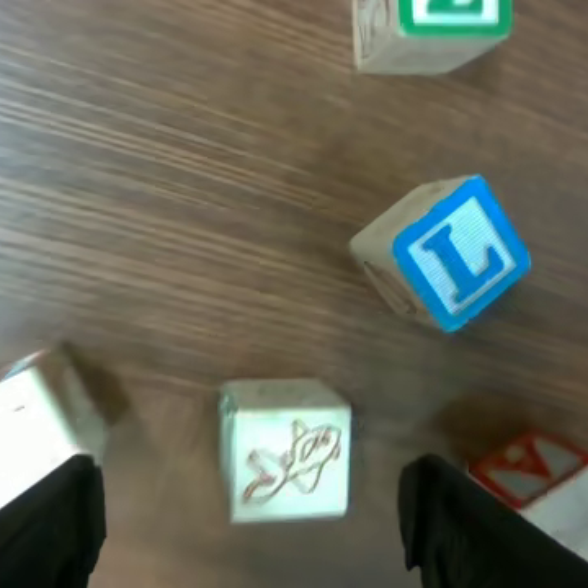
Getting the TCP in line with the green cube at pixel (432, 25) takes 1.7 inches right and 2.9 inches up.
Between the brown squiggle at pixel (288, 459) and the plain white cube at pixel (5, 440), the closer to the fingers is the brown squiggle.
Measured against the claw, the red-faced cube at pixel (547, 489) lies right.
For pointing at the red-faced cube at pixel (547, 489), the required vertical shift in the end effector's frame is down.
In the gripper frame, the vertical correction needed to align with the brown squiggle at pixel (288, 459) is 0.9 inches down.
